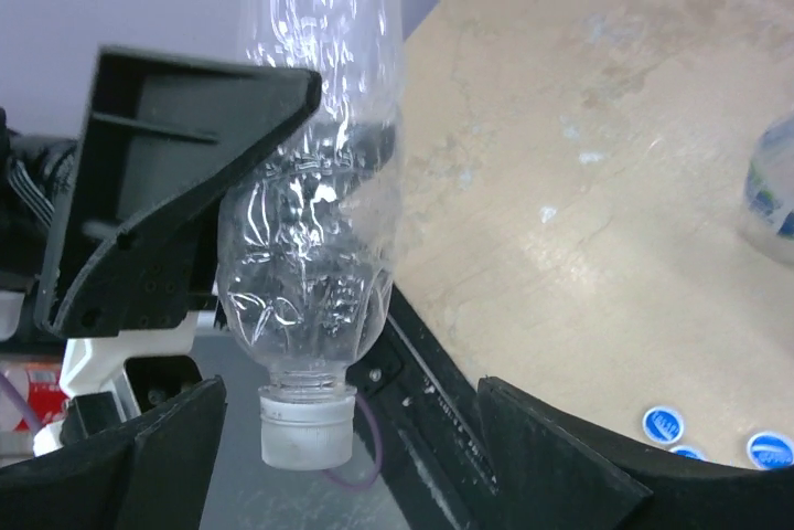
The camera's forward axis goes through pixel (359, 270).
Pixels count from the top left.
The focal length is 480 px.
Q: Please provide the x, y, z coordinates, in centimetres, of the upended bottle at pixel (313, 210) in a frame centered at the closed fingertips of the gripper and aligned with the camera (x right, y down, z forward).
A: (-1.2, -5.4, 0.2)
